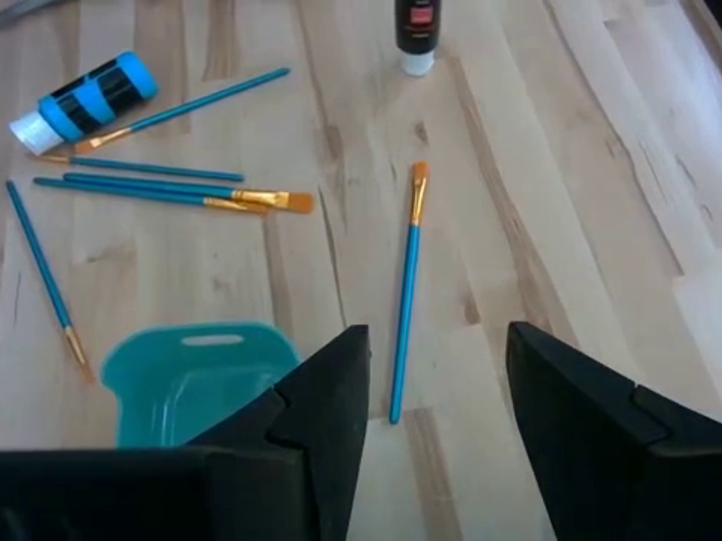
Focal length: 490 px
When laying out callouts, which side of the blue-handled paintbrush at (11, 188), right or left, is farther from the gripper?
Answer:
left
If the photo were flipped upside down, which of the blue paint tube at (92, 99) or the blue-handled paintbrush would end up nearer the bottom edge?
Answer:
the blue paint tube
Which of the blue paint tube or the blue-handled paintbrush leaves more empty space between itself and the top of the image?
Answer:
the blue-handled paintbrush
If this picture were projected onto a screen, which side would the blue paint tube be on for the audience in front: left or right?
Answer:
left
